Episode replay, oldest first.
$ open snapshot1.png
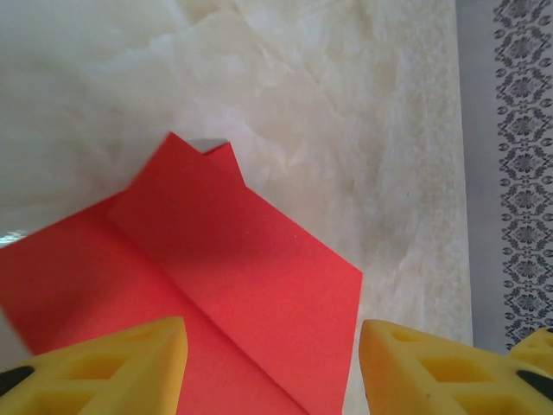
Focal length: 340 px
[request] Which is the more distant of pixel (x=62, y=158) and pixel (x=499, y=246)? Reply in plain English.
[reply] Pixel (x=499, y=246) is the more distant one.
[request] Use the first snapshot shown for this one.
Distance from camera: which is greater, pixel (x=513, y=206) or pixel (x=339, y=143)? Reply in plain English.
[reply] Pixel (x=513, y=206), I'd say.
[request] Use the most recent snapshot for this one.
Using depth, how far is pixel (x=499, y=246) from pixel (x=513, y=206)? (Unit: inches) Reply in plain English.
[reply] 2.9 inches or so.
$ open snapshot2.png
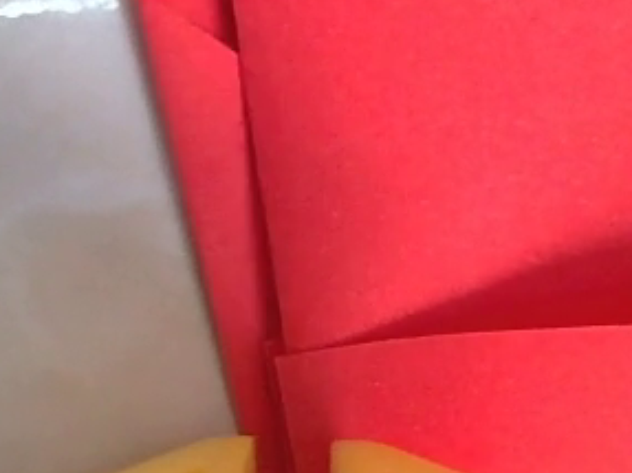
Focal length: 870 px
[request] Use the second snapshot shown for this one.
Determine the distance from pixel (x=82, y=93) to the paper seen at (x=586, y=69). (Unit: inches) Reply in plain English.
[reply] They're about 2.1 inches apart.
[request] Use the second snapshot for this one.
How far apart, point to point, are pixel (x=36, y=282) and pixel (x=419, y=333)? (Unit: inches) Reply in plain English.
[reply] Just about 1.6 inches.
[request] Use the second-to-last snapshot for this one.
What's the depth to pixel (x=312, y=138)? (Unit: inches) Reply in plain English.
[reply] Looks like 7.6 inches.
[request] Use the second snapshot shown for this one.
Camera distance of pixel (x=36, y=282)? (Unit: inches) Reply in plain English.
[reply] Roughly 3.1 inches.
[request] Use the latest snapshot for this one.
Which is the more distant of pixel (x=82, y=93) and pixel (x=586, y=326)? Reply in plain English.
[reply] Pixel (x=586, y=326), it's more distant.
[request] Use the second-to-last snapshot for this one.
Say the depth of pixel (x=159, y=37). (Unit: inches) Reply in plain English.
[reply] 4.7 inches or so.
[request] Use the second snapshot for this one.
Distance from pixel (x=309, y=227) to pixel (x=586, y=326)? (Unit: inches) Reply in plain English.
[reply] About 1.3 inches apart.
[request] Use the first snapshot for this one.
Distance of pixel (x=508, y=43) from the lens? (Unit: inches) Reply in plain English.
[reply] Estimated at 20.8 inches.
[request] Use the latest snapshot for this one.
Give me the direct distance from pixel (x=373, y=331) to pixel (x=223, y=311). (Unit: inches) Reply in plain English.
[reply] That's roughly 0.6 inches.
